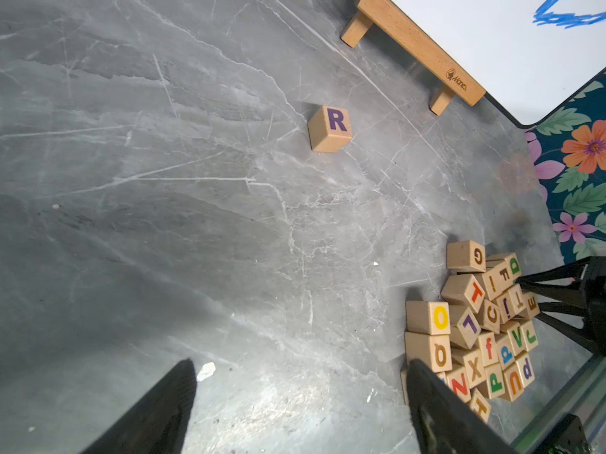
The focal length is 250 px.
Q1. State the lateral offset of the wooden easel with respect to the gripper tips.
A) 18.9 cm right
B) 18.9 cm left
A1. A)

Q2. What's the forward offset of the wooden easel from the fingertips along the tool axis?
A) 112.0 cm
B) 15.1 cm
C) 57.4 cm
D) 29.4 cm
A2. D)

